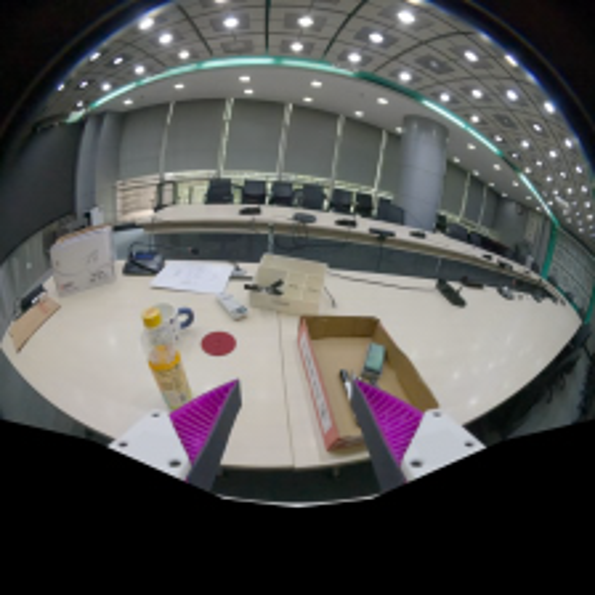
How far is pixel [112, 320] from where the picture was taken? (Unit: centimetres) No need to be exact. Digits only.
55
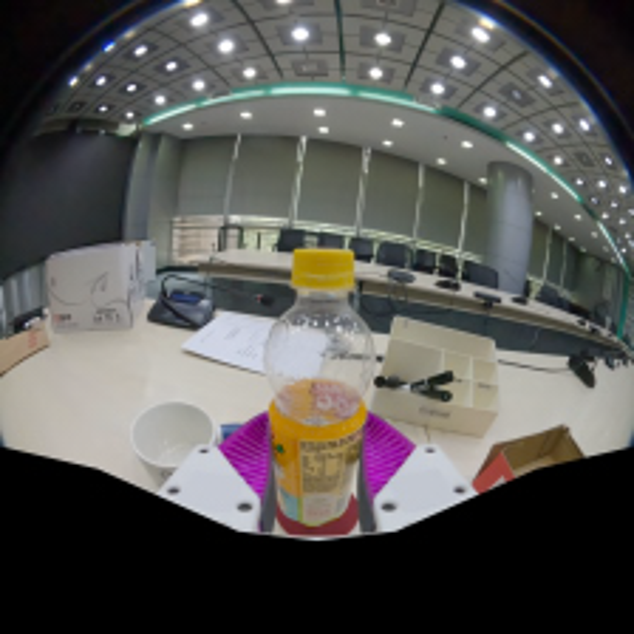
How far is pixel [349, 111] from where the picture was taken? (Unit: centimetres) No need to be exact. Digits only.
284
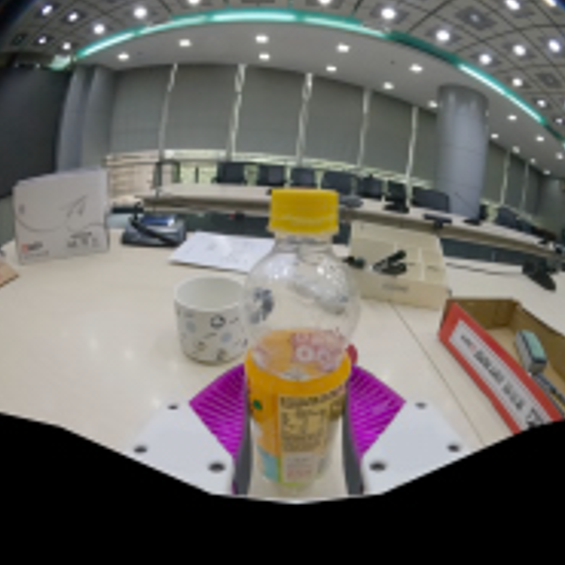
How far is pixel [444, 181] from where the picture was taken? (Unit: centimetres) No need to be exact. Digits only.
365
